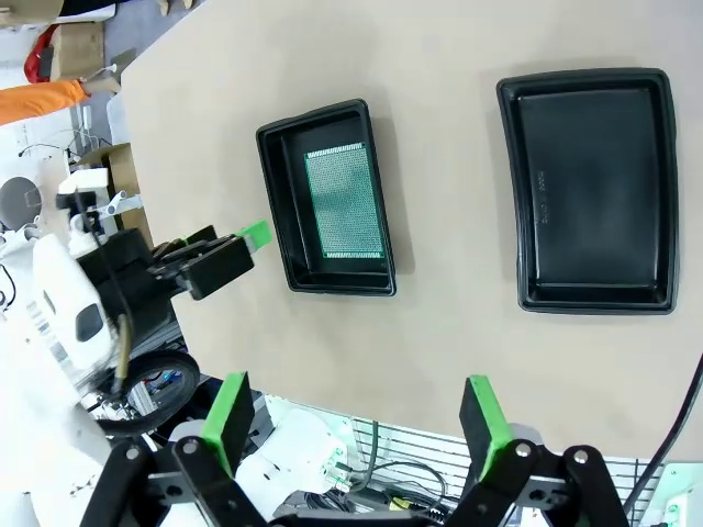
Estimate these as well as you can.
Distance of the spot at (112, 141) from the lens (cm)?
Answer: Depth: 207.1 cm.
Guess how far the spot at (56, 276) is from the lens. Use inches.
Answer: Its depth is about 8.1 in.
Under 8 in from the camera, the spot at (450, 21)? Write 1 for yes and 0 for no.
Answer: 0
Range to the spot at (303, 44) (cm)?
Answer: Somewhere near 36.6 cm.
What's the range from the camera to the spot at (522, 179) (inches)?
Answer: Approximately 11.1 in.
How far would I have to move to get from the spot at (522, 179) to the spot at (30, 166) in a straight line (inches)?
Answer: Roughly 130.3 in in a straight line.
